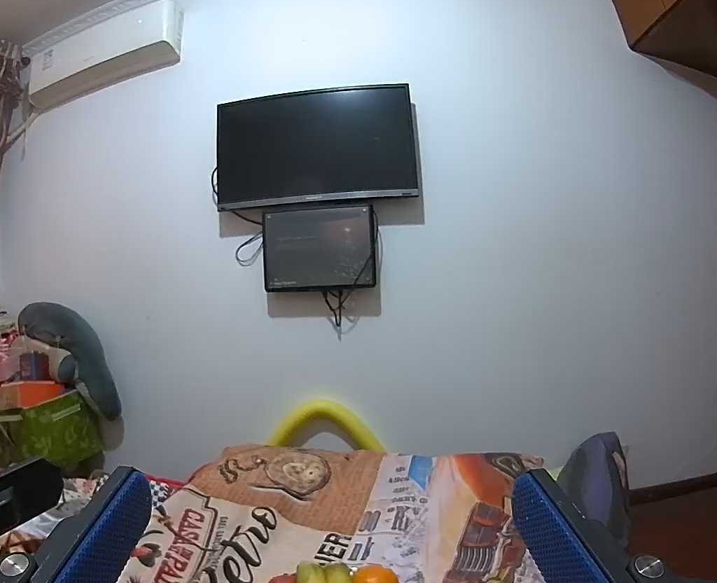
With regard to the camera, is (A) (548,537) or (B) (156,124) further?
(B) (156,124)

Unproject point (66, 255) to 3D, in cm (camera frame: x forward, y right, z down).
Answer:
(164.2, -130.7, -20.9)

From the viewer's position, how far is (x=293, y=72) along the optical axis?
157.4 cm

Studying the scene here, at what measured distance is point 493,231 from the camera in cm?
152.6

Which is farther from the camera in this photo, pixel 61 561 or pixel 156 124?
pixel 156 124

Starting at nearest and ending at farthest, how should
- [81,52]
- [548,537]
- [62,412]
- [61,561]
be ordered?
1. [61,561]
2. [548,537]
3. [62,412]
4. [81,52]

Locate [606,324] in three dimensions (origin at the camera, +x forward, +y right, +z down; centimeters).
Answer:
(149.7, 97.1, 9.8)

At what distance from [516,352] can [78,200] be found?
1958 mm

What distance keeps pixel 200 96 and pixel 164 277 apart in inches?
30.63

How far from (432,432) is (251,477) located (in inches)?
37.55

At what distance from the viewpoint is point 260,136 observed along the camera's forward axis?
1.508 meters

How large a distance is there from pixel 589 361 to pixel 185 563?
1.536m

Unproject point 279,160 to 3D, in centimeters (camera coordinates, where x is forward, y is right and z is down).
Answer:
(150.4, -27.6, -47.8)

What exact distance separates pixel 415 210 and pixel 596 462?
1132mm

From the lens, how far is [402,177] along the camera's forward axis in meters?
1.483

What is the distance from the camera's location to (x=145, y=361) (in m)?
1.614

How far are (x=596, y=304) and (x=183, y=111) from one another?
1.824 m

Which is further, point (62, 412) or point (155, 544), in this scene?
point (62, 412)

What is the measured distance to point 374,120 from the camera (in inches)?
58.48

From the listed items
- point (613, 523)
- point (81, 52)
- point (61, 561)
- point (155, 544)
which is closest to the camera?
point (61, 561)

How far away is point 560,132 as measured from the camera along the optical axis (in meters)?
1.505

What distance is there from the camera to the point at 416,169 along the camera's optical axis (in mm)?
1482

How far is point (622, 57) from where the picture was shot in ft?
4.839
